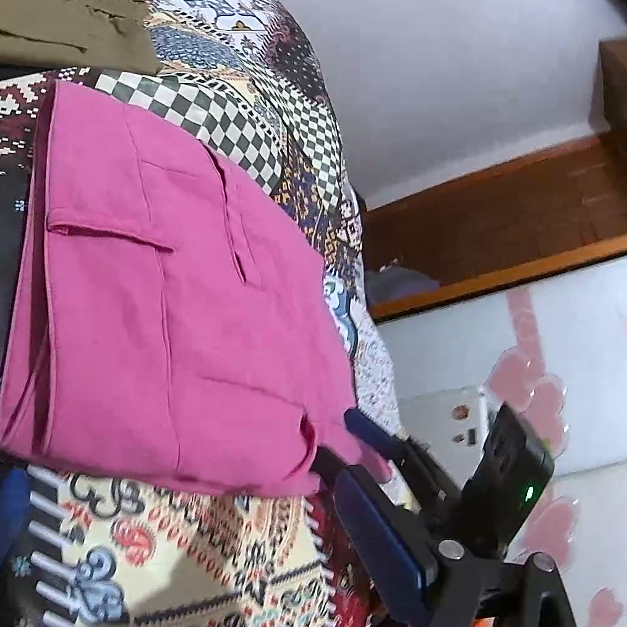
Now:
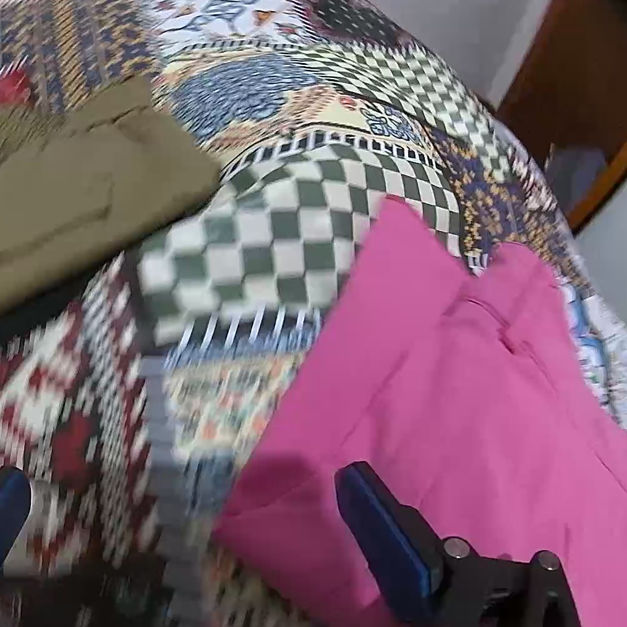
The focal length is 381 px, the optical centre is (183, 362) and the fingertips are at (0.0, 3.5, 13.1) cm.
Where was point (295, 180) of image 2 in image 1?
[198, 90]
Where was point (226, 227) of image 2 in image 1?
[151, 87]
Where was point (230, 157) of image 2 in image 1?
[167, 70]
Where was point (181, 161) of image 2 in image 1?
[141, 55]
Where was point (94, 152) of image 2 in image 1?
[92, 22]
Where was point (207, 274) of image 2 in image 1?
[130, 99]
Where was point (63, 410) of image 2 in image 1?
[18, 110]
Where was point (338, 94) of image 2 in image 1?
[248, 82]
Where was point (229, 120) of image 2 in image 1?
[175, 58]
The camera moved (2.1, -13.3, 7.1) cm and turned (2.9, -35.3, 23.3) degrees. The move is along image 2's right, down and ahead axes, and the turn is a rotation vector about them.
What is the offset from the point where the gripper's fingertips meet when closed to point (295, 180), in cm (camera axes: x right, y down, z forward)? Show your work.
In image 1: (198, 90)
Lens distortion: too large to triangulate
Depth ≈ 15.3 cm
Right of the camera ≈ 5.0 cm
Down from the camera ≈ -8.2 cm
Offset = (right, down, depth) - fingertips = (5.0, -8.2, 15.3) - (0.0, 3.5, 13.1) = (5.0, -11.7, 2.2) cm
Is that point where the fingertips would close? no
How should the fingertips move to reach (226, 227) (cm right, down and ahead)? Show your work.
In image 1: (151, 87)
Lens distortion: too large to triangulate
Depth ≈ 15.6 cm
Right of the camera ≈ 1.8 cm
Down from the camera ≈ -5.8 cm
Offset = (right, down, depth) - fingertips = (1.8, -5.8, 15.6) - (0.0, 3.5, 13.1) = (1.8, -9.3, 2.5) cm
Is that point where the fingertips would close? no
